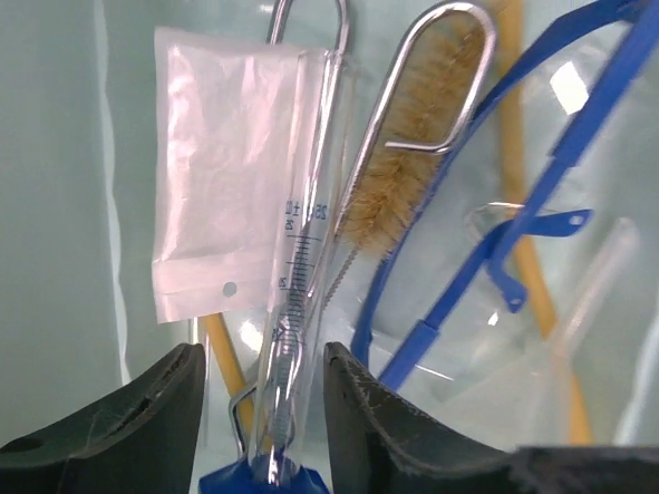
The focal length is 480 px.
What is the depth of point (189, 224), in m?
0.164
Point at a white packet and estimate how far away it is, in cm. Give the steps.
Pixel: (236, 86)
Endpoints: (236, 309), (240, 41)
Apparent size = sqrt((240 - 236)^2 + (309 - 41)^2) = 268 px
Physical size: about 9.2 cm
Distance = focal length * physical size / apparent size = 480 * 9.2 / 268 = 16.5 cm
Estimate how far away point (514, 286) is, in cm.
17.9
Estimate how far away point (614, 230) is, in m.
0.167
